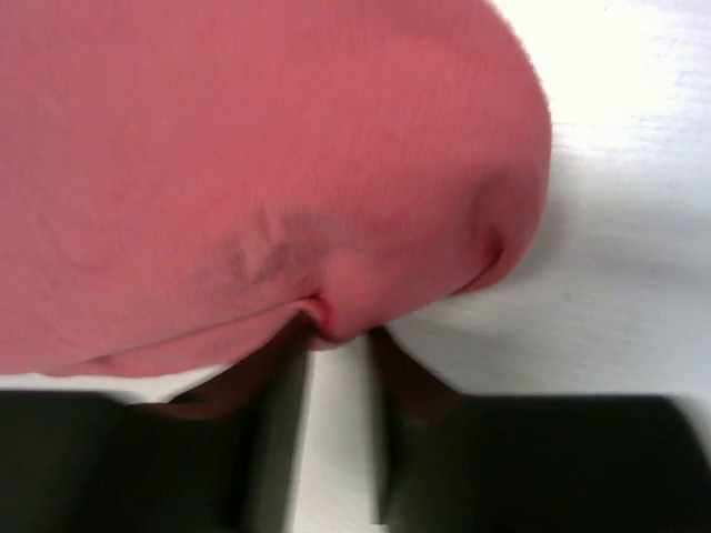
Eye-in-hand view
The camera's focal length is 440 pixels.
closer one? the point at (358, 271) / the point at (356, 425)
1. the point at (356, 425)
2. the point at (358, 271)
2

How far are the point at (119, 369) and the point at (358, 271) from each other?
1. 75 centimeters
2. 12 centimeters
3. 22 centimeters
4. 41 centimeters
2

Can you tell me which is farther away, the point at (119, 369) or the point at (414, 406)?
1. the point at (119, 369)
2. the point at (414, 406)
1

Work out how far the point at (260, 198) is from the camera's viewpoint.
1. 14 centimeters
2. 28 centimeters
1

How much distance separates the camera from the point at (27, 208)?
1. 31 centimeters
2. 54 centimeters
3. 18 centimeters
3

